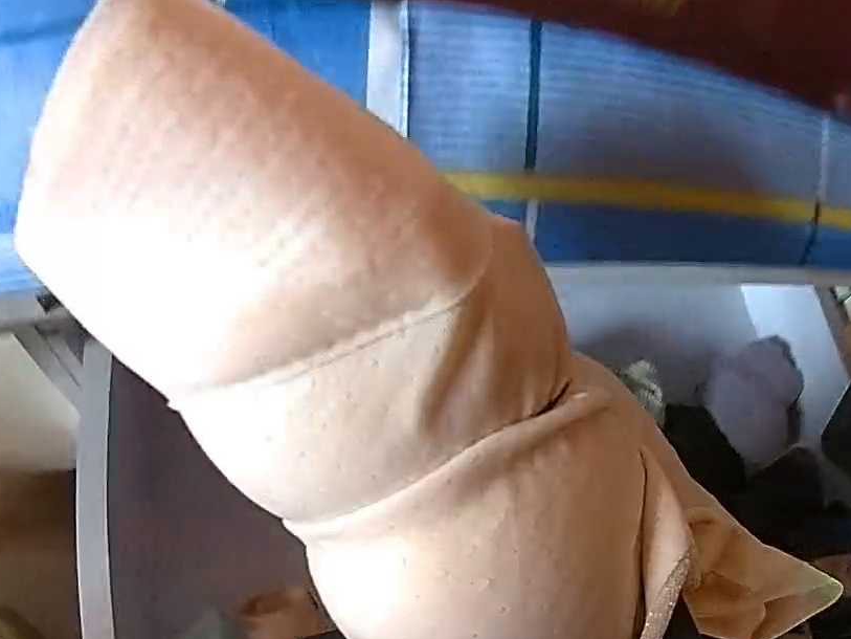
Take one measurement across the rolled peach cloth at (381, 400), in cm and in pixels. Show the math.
Physical size ≈ 4.6 cm
Edges: (262, 507), (537, 261)
Size in the image = √((537 - 262)² + (507 - 261)²) = 369 px
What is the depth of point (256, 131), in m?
0.059
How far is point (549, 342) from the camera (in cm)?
8.1
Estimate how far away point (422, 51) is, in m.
0.130
